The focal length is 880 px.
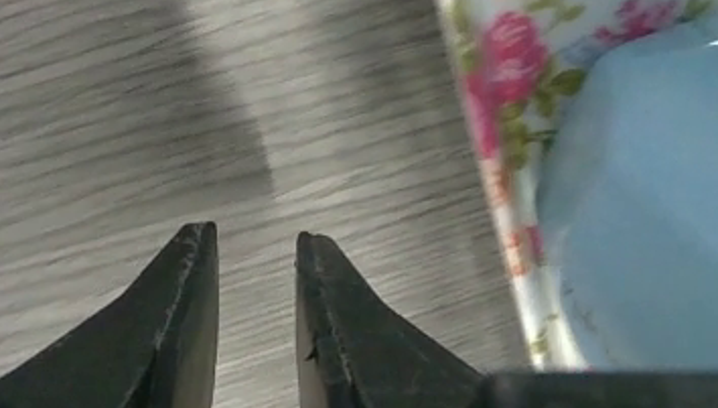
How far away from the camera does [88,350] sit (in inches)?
3.53

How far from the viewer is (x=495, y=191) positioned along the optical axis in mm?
174

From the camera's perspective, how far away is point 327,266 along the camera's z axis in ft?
0.40

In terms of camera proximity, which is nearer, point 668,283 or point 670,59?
point 668,283

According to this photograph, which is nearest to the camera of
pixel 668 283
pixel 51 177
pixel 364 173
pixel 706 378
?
pixel 706 378

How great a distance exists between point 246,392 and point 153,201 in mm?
54

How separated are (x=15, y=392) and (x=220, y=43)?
0.08 m

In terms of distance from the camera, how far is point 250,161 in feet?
0.53

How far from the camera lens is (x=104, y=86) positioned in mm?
144

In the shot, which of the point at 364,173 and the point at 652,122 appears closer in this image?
the point at 652,122

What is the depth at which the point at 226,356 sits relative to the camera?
0.606 ft

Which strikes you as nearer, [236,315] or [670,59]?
[670,59]

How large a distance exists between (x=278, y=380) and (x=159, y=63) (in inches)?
3.13

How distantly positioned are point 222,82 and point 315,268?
0.04 metres

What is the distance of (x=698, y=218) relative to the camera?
0.407 ft

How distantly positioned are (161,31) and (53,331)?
6.5 centimetres

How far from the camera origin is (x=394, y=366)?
0.09 metres

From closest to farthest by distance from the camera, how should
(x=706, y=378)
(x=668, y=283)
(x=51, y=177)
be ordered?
(x=706, y=378), (x=668, y=283), (x=51, y=177)

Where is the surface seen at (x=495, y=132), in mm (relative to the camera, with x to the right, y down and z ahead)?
(26, -14, 169)

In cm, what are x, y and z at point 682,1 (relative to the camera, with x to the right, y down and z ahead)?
(6.0, -3.8, 16.8)

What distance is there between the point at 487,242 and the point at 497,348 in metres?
0.03

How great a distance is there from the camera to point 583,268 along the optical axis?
0.15 m

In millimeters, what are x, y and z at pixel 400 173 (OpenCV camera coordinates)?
(8, -6, 173)
